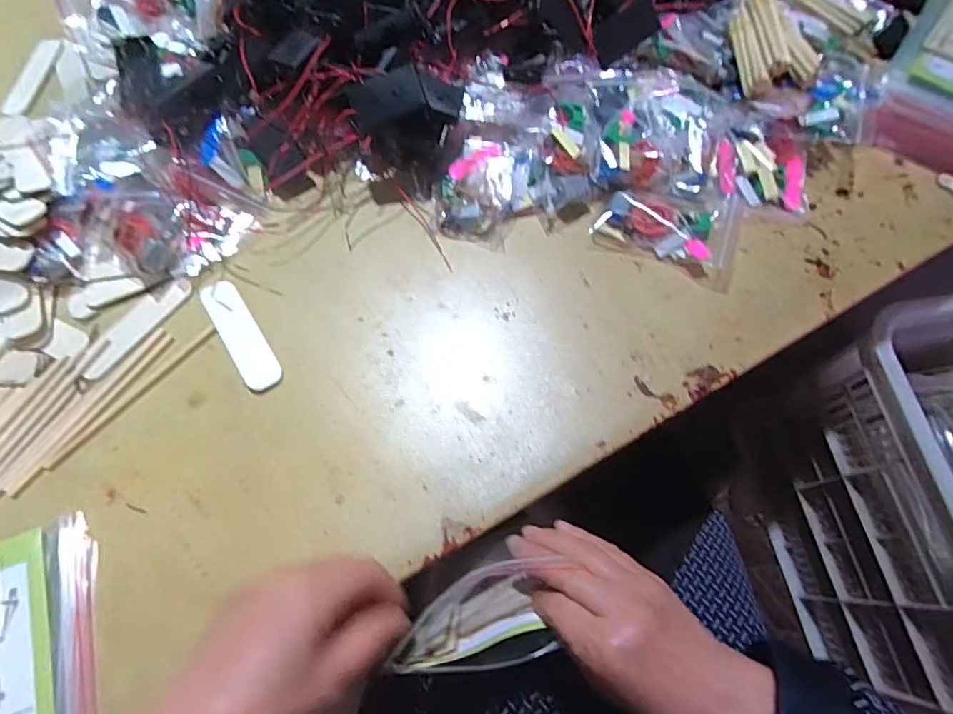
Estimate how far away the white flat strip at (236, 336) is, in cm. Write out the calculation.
Edges: (214, 283), (270, 389)
Actual size ≈ 9.5 cm
Apparent size = √((270 − 214)² + (389 − 283)²) = 120 px
Focal length ≈ 530 px
Distance from the camera = focal length × actual size / apparent size = 530 × 9.5 / 120 = 42.0 cm
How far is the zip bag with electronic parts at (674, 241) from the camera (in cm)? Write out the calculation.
Edges: (590, 225), (734, 252)
Actual size ≈ 12.2 cm
Apparent size = √((734 − 590)² + (252 − 225)²) = 147 px
Distance from the camera = focal length × actual size / apparent size = 530 × 12.2 / 147 = 44.0 cm
